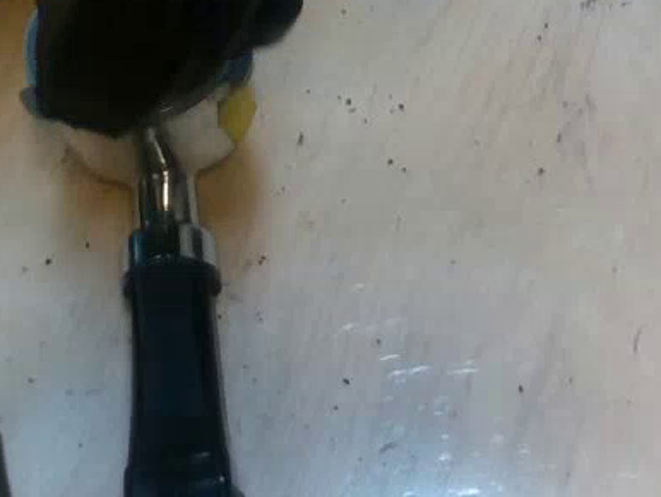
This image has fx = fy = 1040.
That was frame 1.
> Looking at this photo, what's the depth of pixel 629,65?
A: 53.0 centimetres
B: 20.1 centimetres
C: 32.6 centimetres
C: 32.6 centimetres
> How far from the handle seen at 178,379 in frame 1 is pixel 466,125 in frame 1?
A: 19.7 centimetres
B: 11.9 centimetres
B: 11.9 centimetres
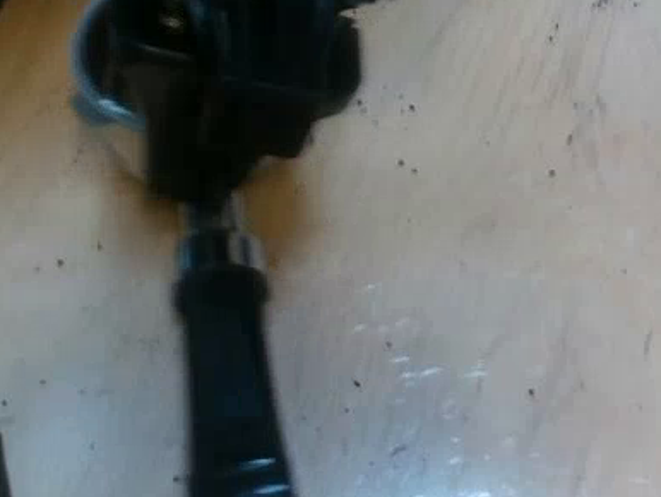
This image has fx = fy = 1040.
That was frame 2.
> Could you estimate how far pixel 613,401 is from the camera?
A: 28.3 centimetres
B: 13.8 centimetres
A: 28.3 centimetres
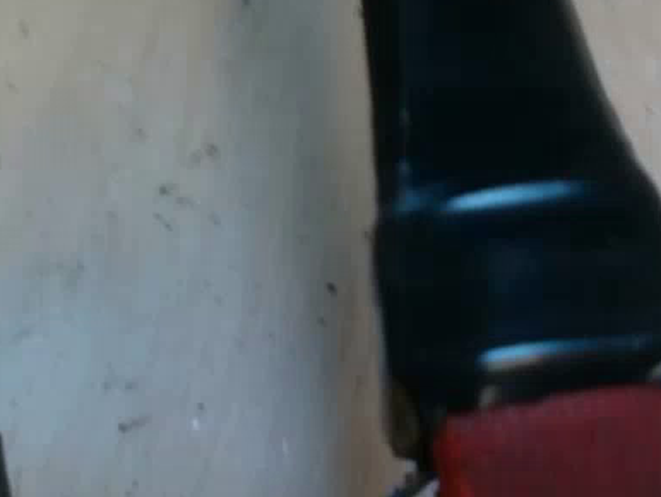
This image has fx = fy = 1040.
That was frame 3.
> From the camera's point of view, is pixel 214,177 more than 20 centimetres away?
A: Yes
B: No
A: Yes
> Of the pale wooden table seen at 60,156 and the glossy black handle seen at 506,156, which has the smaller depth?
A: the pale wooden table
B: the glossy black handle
B: the glossy black handle
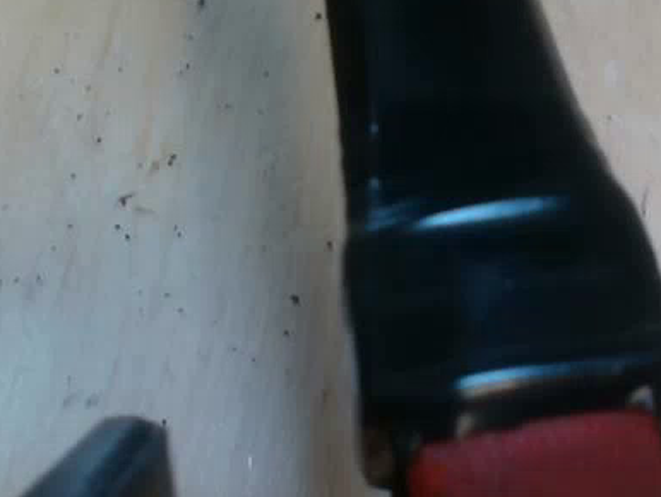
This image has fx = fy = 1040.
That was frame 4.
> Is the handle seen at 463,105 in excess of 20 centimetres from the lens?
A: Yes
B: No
B: No
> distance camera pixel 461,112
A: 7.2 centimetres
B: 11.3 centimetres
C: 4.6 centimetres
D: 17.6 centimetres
B: 11.3 centimetres
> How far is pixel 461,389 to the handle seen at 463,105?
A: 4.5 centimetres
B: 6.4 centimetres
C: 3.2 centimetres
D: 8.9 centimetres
C: 3.2 centimetres
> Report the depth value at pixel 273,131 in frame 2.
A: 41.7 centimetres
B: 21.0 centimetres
B: 21.0 centimetres
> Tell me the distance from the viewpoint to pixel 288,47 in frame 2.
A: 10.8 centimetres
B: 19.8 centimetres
B: 19.8 centimetres
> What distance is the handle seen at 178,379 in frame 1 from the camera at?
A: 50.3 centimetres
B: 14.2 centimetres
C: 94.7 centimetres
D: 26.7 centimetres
D: 26.7 centimetres
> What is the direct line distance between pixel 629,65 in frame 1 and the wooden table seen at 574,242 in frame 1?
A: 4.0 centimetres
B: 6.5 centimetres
B: 6.5 centimetres
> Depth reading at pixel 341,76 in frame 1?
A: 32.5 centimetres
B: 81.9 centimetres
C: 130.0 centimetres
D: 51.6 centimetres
A: 32.5 centimetres
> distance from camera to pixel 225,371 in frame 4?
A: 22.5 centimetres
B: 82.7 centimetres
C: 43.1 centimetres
A: 22.5 centimetres
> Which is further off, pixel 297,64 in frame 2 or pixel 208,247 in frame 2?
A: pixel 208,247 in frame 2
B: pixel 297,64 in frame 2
A: pixel 208,247 in frame 2
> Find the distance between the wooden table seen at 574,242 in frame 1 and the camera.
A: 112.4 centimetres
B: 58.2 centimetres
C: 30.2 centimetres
C: 30.2 centimetres
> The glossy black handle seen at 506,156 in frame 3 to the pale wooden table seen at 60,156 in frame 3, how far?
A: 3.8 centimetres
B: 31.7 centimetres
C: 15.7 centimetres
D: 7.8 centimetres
C: 15.7 centimetres
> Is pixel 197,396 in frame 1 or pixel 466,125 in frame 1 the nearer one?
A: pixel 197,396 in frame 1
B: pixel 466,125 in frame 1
A: pixel 197,396 in frame 1
